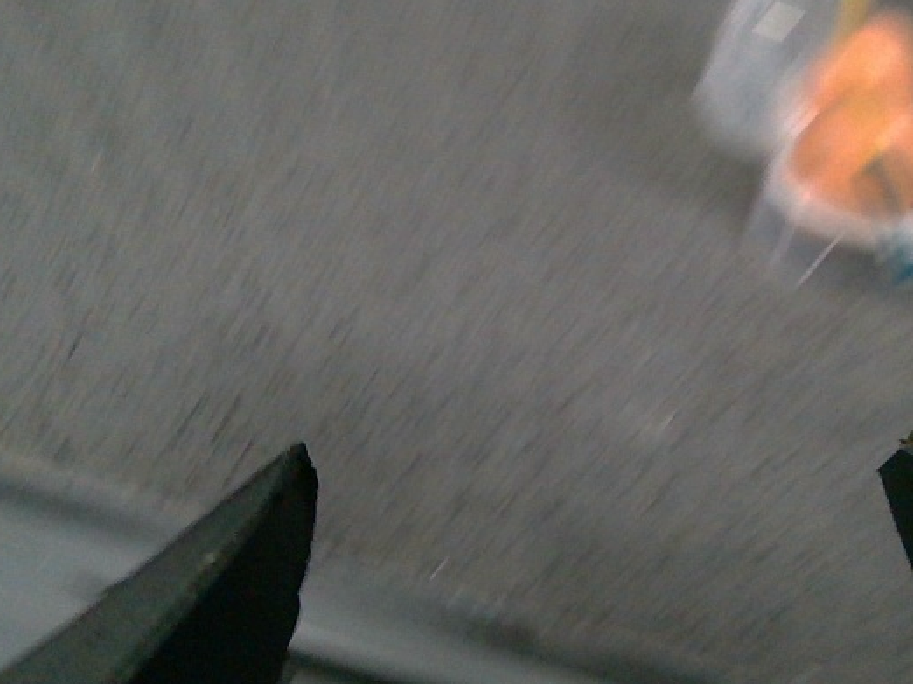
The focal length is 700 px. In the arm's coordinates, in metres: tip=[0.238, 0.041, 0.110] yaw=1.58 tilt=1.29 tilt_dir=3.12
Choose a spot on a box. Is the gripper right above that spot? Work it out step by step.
Box: at (905, 147)
Going straight down, the gripper lands at: (525, 660)
Error right in the image: about 0.104 m
Error up in the image: about 0.125 m
Image right, in the arm's axes = (cos(yaw), sin(yaw)) = (cos(1.58), sin(1.58)) = (-0.009, 1.000)
Image up, in the arm's axes = (-sin(yaw), cos(yaw)) = (-1.000, -0.009)
Move = error right * image right + error up * image up = 0.104 * (-0.009, 1.000) + 0.125 * (-1.000, -0.009) = (-0.126, 0.103) m
Target = tip + move = (0.238, 0.041) + (-0.126, 0.103) = (0.112, 0.144) m
Length of the move = sqrt((-0.126)^2 + 0.103^2) = 0.163 m
Lined up (within 0.02 m)? 0.163 >= 0.02, so no
